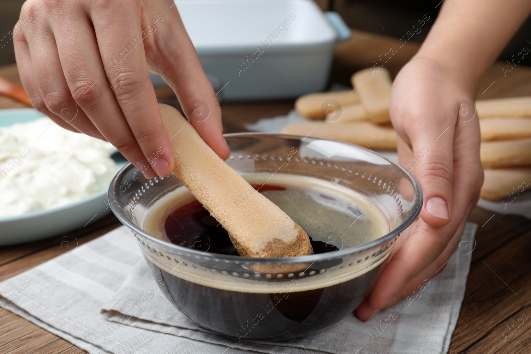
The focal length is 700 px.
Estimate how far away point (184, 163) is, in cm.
38.5
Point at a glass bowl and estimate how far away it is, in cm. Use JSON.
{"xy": [274, 279], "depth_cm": 34.2}
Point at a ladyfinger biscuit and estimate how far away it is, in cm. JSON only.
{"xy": [231, 196], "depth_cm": 37.8}
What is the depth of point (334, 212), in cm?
42.4
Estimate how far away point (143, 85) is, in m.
0.36
